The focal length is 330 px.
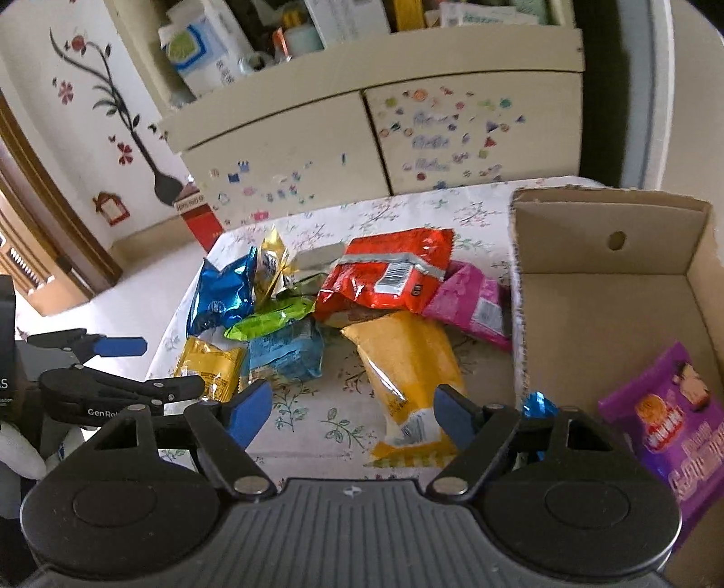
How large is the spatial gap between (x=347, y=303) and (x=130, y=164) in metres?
1.09

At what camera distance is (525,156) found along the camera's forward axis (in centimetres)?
34.7

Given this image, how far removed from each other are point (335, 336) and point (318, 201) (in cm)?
22.8

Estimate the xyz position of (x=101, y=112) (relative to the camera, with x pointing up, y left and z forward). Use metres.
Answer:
(0.640, 0.817, 0.723)

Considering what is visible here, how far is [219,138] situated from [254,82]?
92mm

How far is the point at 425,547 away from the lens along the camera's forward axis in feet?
0.13

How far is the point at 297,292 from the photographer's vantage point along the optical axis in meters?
0.31

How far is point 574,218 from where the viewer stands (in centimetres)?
19.9

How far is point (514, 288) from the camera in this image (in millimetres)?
189

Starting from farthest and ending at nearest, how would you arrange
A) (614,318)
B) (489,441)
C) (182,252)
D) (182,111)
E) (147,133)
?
(182,252), (147,133), (182,111), (614,318), (489,441)

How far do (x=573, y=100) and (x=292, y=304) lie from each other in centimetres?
39.6

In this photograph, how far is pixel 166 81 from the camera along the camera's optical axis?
32.7 cm

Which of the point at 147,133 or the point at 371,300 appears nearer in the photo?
the point at 371,300

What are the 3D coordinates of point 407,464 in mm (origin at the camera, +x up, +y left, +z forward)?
(-86, -31, 170)

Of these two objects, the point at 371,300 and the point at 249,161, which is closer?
the point at 371,300

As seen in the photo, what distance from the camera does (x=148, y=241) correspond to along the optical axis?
3.792ft

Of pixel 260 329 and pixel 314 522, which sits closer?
pixel 314 522

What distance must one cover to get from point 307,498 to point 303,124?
39.4 centimetres

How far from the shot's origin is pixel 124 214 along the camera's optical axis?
3.479ft

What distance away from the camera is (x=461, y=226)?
0.34m

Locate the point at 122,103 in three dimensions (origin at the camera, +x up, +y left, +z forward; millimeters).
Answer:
(636, 709, 714)

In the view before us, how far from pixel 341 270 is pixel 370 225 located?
0.14 metres

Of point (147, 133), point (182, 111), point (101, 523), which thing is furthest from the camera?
point (147, 133)
